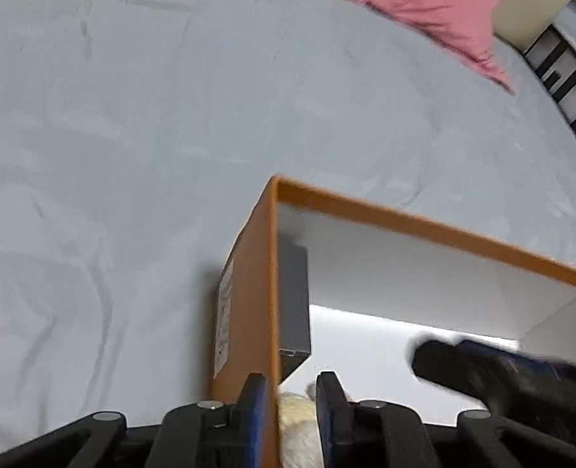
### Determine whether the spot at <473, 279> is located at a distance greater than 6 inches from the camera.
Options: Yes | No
Yes

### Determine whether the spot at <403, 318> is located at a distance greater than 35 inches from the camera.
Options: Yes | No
No

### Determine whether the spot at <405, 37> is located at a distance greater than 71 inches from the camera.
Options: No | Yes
No

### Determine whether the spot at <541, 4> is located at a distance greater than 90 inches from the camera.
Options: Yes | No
No

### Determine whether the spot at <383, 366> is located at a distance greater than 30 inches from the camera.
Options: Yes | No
No

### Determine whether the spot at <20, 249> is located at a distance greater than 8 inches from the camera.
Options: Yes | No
Yes

